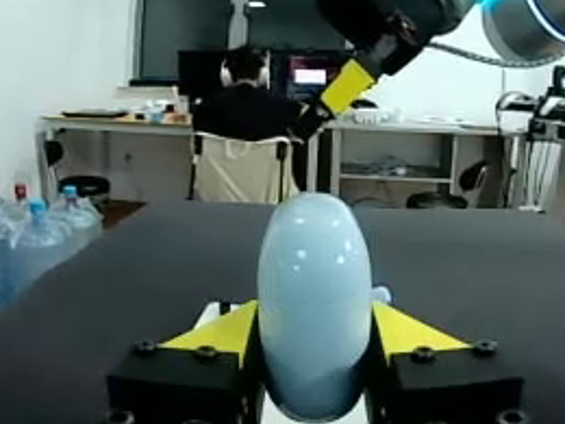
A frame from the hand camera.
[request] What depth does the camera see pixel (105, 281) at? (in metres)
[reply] 0.457 metres
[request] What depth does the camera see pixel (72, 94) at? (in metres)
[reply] 2.678 metres
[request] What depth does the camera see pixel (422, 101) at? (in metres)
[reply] 2.556 metres
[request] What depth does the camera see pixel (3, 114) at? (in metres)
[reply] 2.073 metres
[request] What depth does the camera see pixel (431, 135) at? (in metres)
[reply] 2.545 metres
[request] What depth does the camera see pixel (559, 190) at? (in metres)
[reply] 1.958 metres
